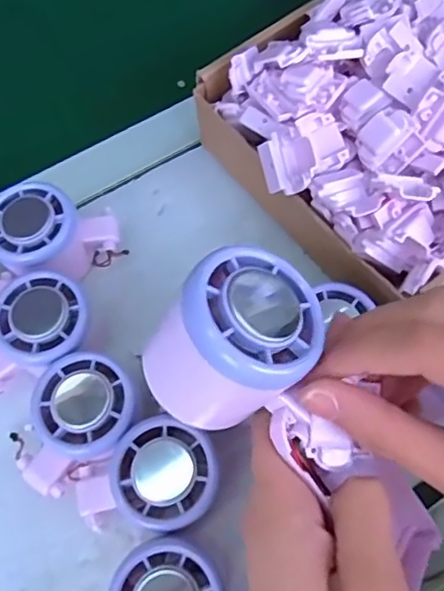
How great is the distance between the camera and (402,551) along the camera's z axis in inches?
10.80

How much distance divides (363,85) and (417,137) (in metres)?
0.048

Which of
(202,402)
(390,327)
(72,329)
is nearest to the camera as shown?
(390,327)

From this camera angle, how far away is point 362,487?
8.81 inches

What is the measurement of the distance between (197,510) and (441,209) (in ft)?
0.706

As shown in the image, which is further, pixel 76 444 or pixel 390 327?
pixel 76 444

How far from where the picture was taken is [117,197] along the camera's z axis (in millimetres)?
428

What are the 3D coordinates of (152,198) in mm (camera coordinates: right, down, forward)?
(-50, -70, 431)

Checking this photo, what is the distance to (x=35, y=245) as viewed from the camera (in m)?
0.368

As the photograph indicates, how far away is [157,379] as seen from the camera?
0.790 feet

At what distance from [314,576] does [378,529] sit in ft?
0.091

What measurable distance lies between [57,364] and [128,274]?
10.4cm

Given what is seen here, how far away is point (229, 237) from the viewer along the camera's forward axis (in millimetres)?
429

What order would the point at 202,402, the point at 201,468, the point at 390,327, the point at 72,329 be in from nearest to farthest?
the point at 390,327 → the point at 202,402 → the point at 201,468 → the point at 72,329

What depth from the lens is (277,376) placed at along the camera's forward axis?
211 mm

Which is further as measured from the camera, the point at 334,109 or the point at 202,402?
the point at 334,109

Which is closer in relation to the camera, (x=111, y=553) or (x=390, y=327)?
(x=390, y=327)

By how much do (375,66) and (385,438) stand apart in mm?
250

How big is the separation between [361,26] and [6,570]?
385 mm

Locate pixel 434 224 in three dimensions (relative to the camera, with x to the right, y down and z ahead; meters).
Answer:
(0.126, -0.042, 0.351)

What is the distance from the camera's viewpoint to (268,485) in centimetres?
23.1

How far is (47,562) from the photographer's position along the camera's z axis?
351 millimetres

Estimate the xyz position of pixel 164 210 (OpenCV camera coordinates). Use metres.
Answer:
(-0.041, -0.061, 0.431)
